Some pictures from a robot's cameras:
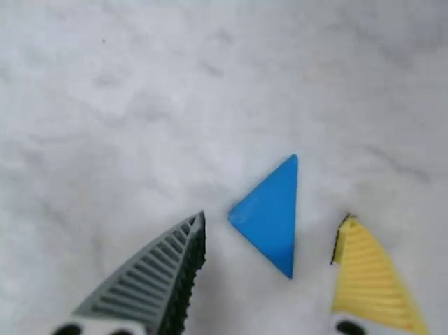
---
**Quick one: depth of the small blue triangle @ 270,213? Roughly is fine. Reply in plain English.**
Maybe 0.12 m.

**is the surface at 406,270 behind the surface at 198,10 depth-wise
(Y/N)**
Y

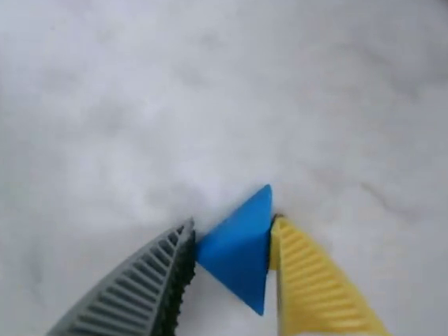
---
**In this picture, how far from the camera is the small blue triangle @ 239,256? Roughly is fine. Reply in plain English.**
Roughly 0.12 m from the viewpoint.

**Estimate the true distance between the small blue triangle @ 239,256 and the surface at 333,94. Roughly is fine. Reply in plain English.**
They're about 0.06 m apart.

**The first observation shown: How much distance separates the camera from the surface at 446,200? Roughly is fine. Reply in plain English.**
That's 0.11 m.

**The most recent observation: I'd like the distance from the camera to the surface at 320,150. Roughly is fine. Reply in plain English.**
0.12 m, roughly.

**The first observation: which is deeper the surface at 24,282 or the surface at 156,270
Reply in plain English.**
That would be the surface at 24,282.

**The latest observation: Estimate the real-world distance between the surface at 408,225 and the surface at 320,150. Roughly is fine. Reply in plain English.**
Approximately 0.04 m.

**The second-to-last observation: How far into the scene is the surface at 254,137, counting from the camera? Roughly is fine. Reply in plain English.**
I'd estimate 0.11 m.

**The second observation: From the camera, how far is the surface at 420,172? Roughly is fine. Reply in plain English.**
Roughly 0.12 m from the viewpoint.

